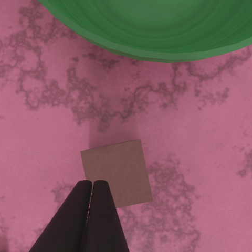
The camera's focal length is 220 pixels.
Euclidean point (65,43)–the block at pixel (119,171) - 10.5 centimetres
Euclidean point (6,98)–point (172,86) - 12.3 centimetres
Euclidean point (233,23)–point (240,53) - 3.3 centimetres
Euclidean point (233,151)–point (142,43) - 10.0 centimetres
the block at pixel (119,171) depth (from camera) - 12.2 centimetres
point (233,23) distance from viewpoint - 13.9 centimetres
